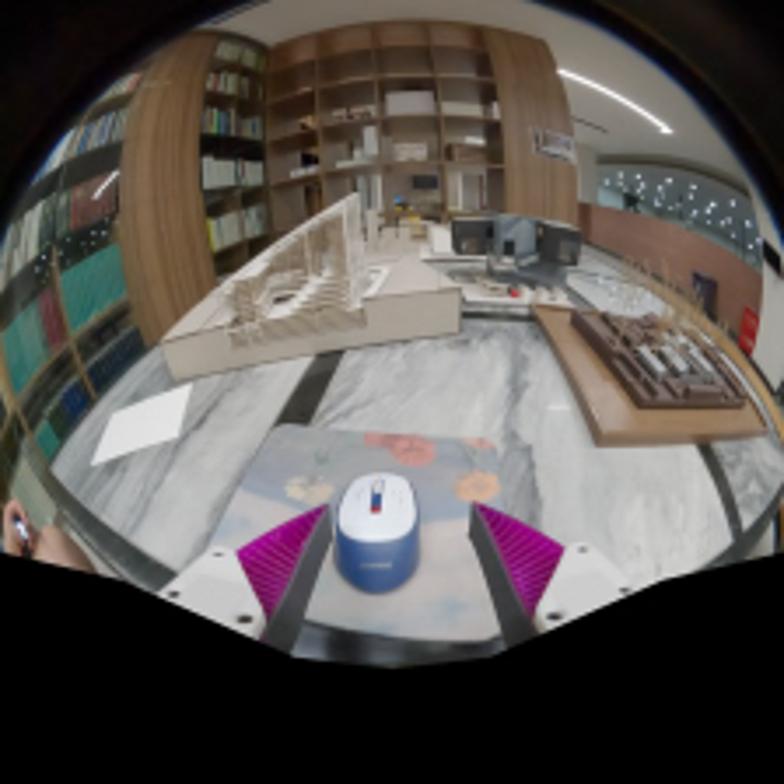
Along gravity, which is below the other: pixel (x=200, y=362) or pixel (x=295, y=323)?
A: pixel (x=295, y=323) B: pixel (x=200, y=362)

B

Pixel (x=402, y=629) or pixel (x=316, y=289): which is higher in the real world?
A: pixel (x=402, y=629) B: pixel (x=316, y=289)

B

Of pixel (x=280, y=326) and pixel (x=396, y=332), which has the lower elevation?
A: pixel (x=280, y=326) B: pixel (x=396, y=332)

B

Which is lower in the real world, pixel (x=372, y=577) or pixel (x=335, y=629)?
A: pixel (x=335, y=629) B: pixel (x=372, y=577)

A

